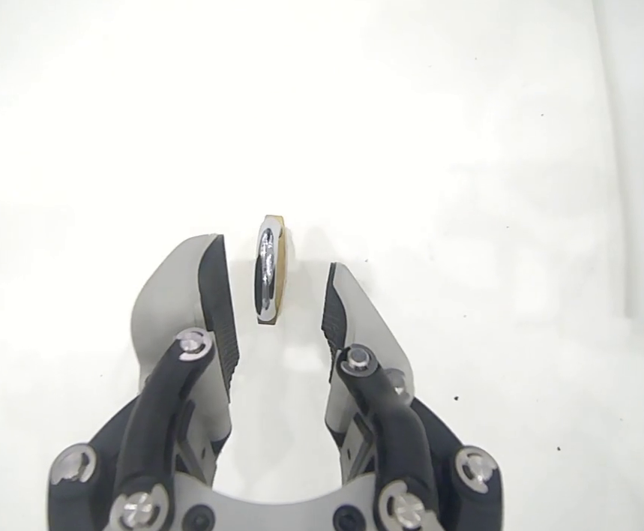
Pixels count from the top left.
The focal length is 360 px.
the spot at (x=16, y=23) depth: 17.5 centimetres.
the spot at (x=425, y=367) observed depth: 18.2 centimetres.
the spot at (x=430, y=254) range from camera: 18.4 centimetres.
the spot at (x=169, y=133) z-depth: 17.9 centimetres.
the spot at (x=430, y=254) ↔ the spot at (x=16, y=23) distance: 26.0 centimetres.
